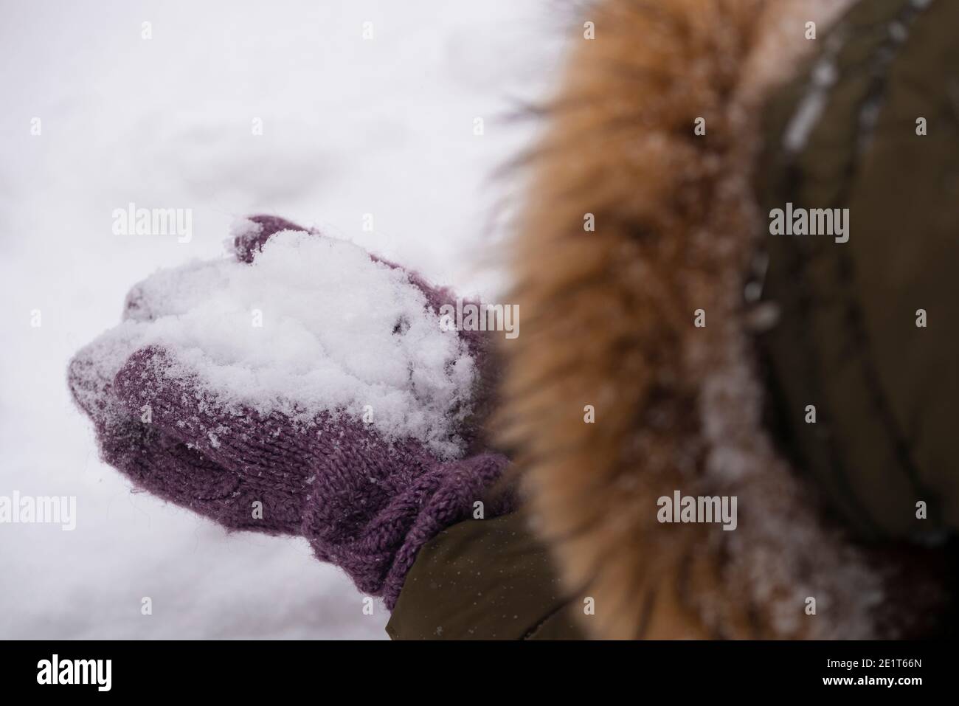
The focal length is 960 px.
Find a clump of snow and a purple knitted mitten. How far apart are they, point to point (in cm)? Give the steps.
Clump of snow: pixel (304, 337), depth ≈ 45.8 cm
Purple knitted mitten: pixel (287, 454), depth ≈ 43.5 cm
Difference across the image ≈ 5.3 cm
Depth difference = 45.8 − 43.5 = 2.3 cm
Straight-line distance = √(difference across the image² + depth difference²) = √(5.3² + 2.3²) = 5.8 cm
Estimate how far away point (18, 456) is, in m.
0.584
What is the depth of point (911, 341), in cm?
24.3
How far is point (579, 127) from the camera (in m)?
0.263
